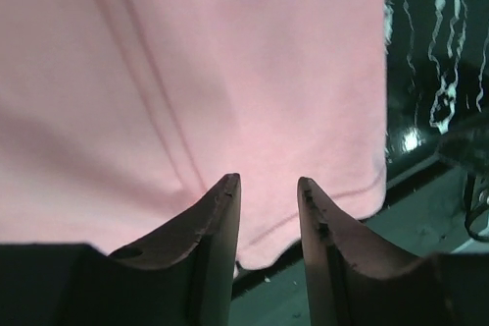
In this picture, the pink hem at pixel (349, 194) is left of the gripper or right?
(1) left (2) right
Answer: 2
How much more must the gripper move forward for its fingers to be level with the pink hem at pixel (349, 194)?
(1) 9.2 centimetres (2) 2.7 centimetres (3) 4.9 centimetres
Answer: 3
